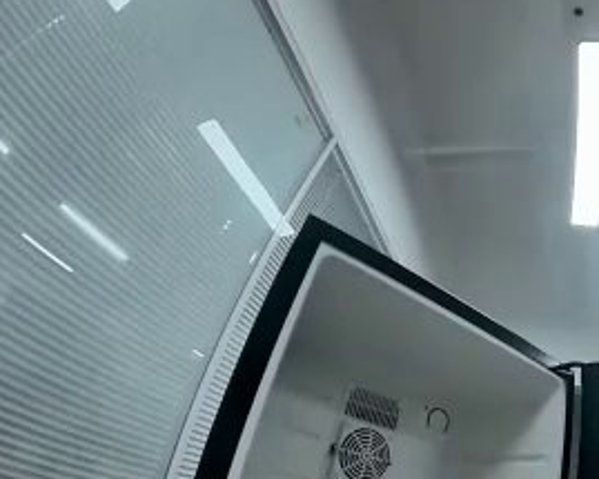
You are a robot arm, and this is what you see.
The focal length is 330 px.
viewer distance to point (537,460)	29.0 cm
dist point (495,304) to point (566,246)	92.2 cm
point (152,145) observed depth	101.5 cm
viewer distance to point (332,341)	43.9 cm
point (107,366)-to-point (406,228) depth gap	154.9 cm
more remote of point (566,246) and point (495,304)	point (495,304)
point (537,460) to point (152,145) straight line	114.9 cm
